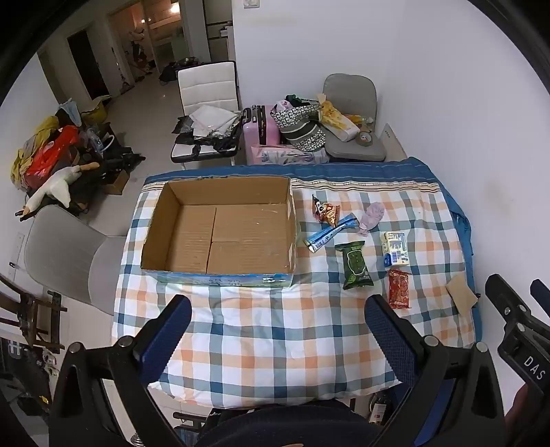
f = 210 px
| the spot at pixel (x=125, y=118) vs the spot at pixel (x=290, y=371) nearer | the spot at pixel (x=290, y=371) |
| 3D dist the spot at pixel (x=125, y=118) to the spot at pixel (x=370, y=112) | 3157 mm |
| range the spot at pixel (x=345, y=160) to the spot at pixel (x=290, y=371) | 1179 mm |
| est. distance the spot at pixel (x=305, y=319) to the spot at pixel (x=272, y=73) | 1388 mm |
| distance from camera to the spot at pixel (x=330, y=400) | 374 mm |
| the spot at pixel (x=305, y=319) vs the spot at pixel (x=370, y=112) nearer | the spot at pixel (x=305, y=319) |
